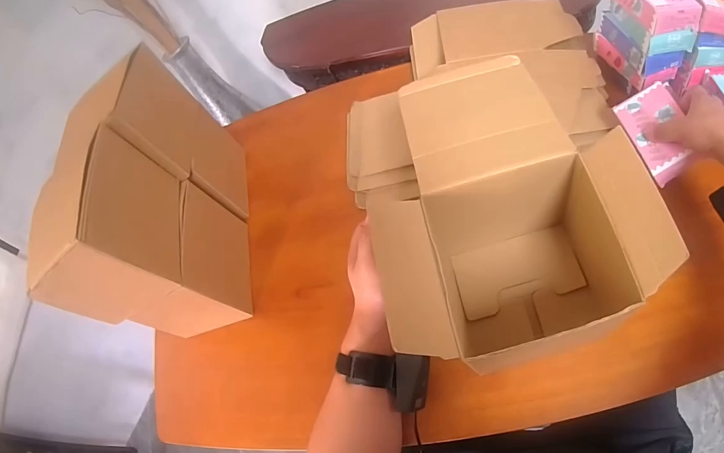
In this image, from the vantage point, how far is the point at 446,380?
0.398 m

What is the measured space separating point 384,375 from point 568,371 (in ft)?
0.663

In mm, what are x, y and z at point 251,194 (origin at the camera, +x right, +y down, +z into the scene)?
(-190, -56, 635)

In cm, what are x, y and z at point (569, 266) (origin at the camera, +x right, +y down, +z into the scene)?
(23.9, 4.5, 40.0)

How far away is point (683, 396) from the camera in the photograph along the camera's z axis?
2.639 feet

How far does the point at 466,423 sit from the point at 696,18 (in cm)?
57.4

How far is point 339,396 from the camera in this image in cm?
37.0

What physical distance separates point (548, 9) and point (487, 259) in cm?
43.5

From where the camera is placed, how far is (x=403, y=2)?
2.524 ft

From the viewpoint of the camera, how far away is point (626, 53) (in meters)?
0.403

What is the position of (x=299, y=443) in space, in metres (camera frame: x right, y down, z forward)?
(-0.095, 0.279, 0.448)

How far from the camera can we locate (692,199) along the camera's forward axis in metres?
0.346

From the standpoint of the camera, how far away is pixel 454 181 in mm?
339

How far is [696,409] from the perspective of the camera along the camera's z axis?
30.05 inches

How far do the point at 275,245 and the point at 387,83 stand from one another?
334 mm

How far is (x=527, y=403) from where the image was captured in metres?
0.360

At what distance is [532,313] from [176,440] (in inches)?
23.65

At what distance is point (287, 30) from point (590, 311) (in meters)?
0.848
